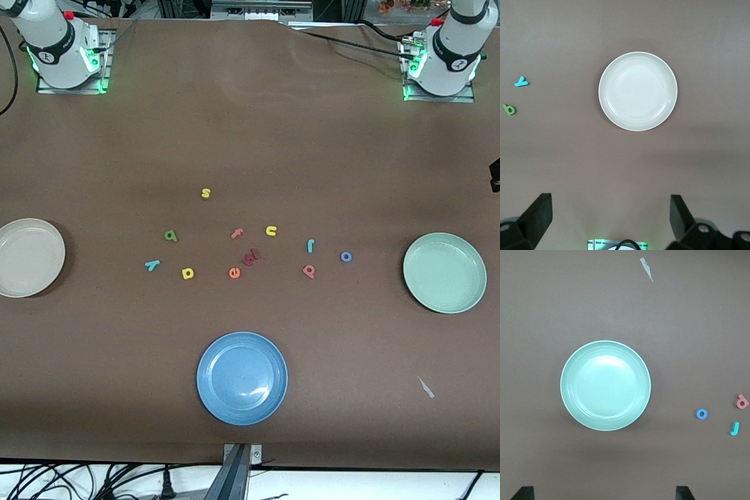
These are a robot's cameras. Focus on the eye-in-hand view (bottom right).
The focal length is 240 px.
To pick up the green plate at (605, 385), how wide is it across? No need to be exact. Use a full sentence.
The real width of the green plate at (605, 385) is roughly 199 millimeters.
